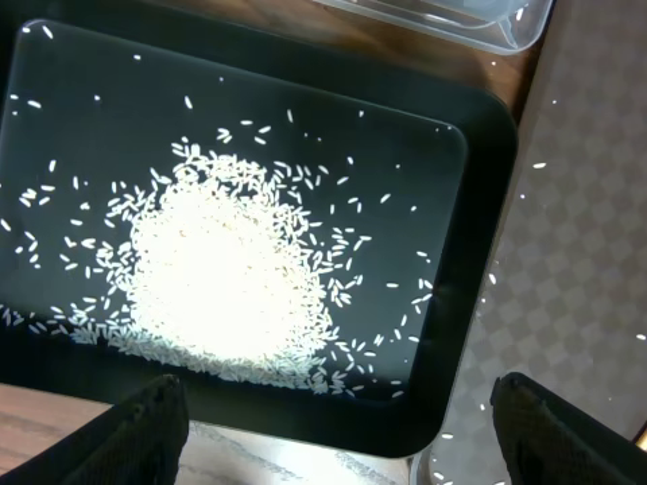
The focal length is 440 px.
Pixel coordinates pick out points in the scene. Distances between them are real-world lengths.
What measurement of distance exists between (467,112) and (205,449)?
0.239 meters

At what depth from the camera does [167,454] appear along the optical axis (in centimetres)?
9.2

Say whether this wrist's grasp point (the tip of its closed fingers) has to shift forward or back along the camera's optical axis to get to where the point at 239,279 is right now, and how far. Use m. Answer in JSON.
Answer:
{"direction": "forward", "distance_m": 0.150}

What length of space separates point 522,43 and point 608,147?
0.078 m

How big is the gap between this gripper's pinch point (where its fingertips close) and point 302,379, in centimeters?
16.4

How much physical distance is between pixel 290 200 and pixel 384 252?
0.060m

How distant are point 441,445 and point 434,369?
0.178 feet

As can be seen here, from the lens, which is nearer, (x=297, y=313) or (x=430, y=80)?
(x=430, y=80)

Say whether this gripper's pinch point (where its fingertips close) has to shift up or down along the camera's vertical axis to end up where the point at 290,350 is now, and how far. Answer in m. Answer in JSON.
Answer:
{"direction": "down", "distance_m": 0.028}

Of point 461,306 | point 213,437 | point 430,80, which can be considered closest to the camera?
point 430,80

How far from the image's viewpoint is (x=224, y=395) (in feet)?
0.785

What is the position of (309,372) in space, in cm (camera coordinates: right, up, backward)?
(-0.8, -7.5, -25.2)

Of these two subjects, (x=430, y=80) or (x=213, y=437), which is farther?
(x=213, y=437)

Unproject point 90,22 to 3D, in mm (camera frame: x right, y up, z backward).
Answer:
(-118, 112, -224)

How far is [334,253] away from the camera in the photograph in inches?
9.68

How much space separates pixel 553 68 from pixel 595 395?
196 mm

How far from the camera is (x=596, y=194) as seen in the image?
247mm

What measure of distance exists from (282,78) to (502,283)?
0.169 meters

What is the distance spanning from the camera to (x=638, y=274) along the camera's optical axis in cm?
25.3

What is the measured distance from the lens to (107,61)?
0.233 m

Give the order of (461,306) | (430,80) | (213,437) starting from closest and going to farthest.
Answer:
1. (430,80)
2. (461,306)
3. (213,437)

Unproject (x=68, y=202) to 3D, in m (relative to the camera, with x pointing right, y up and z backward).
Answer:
(-0.138, 0.021, -0.239)

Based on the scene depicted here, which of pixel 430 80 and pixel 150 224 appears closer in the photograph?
pixel 430 80

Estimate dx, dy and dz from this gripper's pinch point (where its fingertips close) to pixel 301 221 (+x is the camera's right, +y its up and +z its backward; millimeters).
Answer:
(-14, 45, -148)

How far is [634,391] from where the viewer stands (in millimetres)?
260

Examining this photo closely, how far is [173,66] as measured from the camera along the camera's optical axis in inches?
9.21

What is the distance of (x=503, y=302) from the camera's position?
0.826ft
